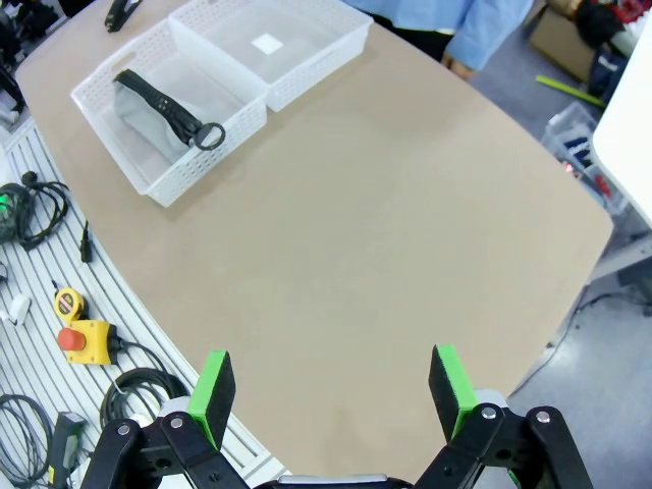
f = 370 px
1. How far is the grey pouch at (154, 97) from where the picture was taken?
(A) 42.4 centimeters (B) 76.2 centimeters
A
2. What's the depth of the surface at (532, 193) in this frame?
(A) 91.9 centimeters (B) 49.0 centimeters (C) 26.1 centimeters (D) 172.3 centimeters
B
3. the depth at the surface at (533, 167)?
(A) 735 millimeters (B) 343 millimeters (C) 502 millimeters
C
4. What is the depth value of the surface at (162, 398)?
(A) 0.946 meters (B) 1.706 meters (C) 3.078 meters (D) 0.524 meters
D
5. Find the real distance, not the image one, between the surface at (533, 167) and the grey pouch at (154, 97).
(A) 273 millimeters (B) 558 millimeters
B
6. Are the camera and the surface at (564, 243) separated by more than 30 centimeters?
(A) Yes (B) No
A
